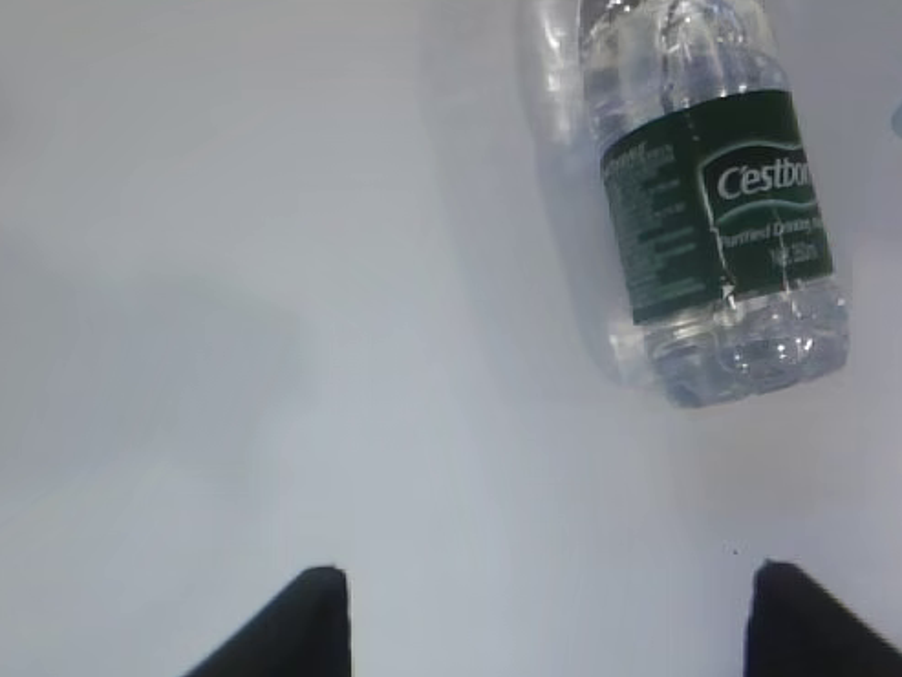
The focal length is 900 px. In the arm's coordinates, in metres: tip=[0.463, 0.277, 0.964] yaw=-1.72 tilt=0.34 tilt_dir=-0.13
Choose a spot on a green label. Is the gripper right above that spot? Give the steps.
Green label: at (710, 189)
Where the gripper would land: (543, 470)
Offset right in the picture ≈ 0.045 m
Offset up in the picture ≈ 0.085 m
Picture right, in the arm's axes = (cos(yaw), sin(yaw)) = (cos(-1.72), sin(-1.72)) = (-0.149, -0.989)
Picture up, in the arm's axes = (-sin(yaw), cos(yaw)) = (0.989, -0.149)
Move = offset right × picture right + offset up × picture up = 0.045 × (-0.149, -0.989) + 0.085 × (0.989, -0.149) = (0.077, -0.057) m
Target = tip + move = (0.463, 0.277) + (0.077, -0.057) = (0.540, 0.220) m
Distance to move = √(0.077² + (-0.057)²) = 0.096 m
Lined up (within 0.02 m)? 0.096 ≥ 0.02, so no
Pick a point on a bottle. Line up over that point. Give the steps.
Bottle: at (740, 311)
Where the gripper would land: (543, 470)
Offset right in the picture ≈ 0.054 m
Offset up in the picture ≈ 0.051 m
Picture right, in the arm's axes = (cos(yaw), sin(yaw)) = (cos(-1.72), sin(-1.72)) = (-0.149, -0.989)
Picture up, in the arm's axes = (-sin(yaw), cos(yaw)) = (0.989, -0.149)
Move = offset right × picture right + offset up × picture up = 0.054 × (-0.149, -0.989) + 0.051 × (0.989, -0.149) = (0.042, -0.061) m
Target = tip + move = (0.463, 0.277) + (0.042, -0.061) = (0.505, 0.216) m
Distance to move = √(0.042² + (-0.061)²) = 0.074 m
Lined up already (within 0.02 m)? 0.074 ≥ 0.02, so no
